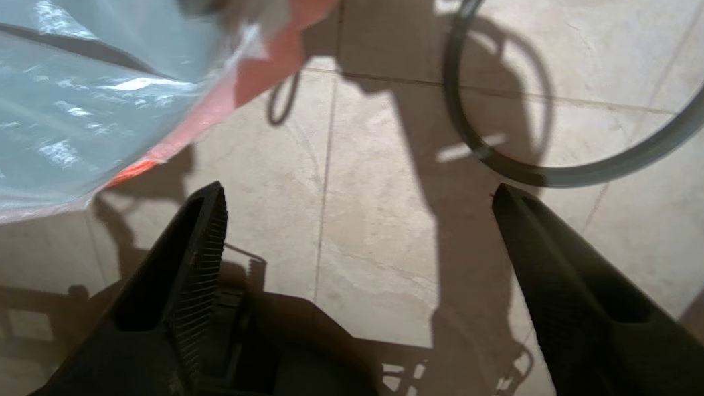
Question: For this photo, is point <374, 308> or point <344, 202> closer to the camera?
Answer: Point <344, 202>.

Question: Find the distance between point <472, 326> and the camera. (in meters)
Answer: 0.607 m.

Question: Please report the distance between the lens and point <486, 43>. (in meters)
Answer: 0.404 m.

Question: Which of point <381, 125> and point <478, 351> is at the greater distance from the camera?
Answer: Point <478, 351>.

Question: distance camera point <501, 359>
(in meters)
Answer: 0.642 m.

